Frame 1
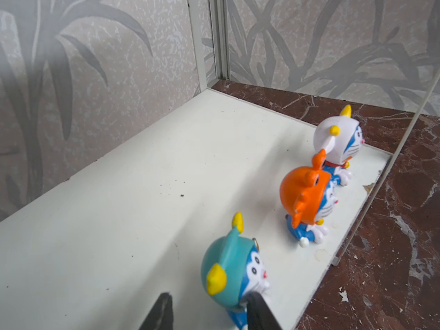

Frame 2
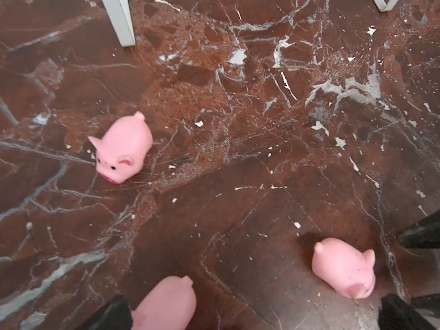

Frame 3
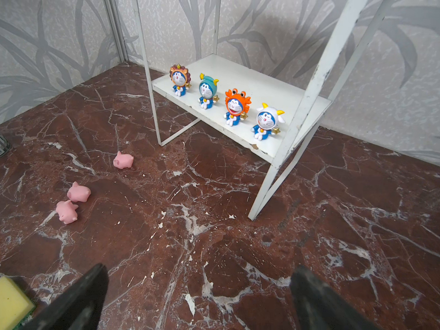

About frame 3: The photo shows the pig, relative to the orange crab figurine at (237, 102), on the left.
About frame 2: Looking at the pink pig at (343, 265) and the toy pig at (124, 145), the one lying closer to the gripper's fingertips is the pink pig.
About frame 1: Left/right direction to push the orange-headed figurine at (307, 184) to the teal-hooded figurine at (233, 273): left.
